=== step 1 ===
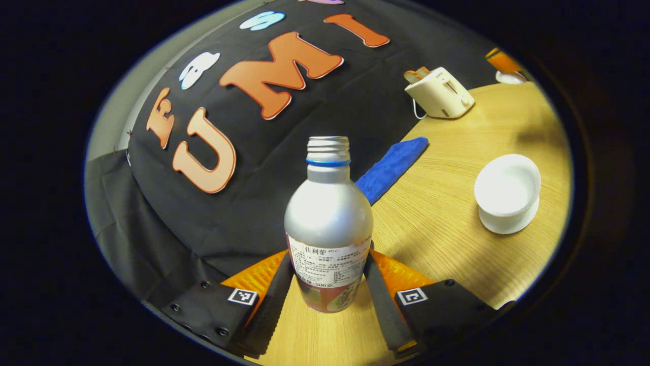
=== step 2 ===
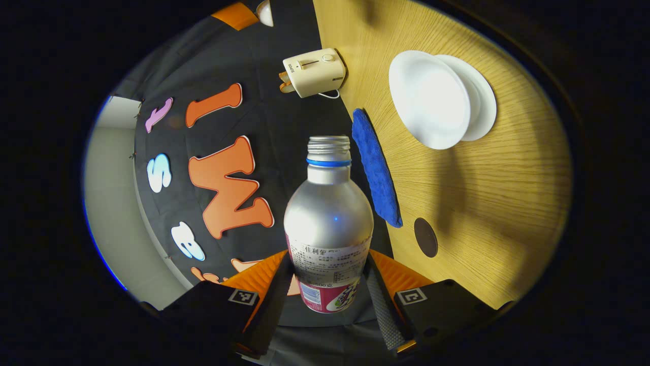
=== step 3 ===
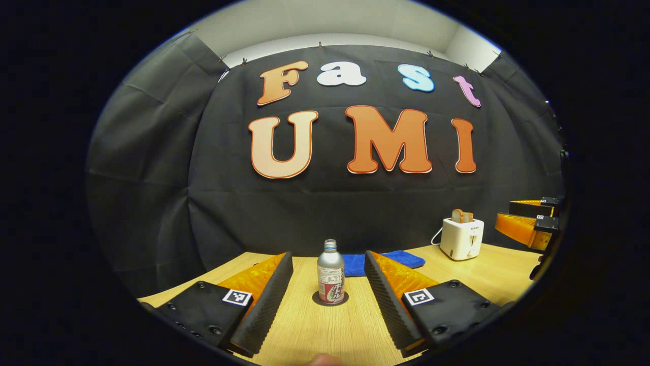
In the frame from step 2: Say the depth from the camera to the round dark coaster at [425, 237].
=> 27.6 centimetres.
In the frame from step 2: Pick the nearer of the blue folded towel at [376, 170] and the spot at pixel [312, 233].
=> That would be the spot at pixel [312, 233].
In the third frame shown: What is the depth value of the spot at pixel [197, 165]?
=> The spot at pixel [197, 165] sits about 62.8 centimetres away.
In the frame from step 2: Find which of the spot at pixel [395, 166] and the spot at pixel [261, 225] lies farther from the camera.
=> My answer is the spot at pixel [261, 225].
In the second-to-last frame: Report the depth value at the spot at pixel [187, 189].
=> About 50.8 centimetres from the camera.
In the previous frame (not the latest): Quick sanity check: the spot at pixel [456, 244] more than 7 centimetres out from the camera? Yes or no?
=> Yes
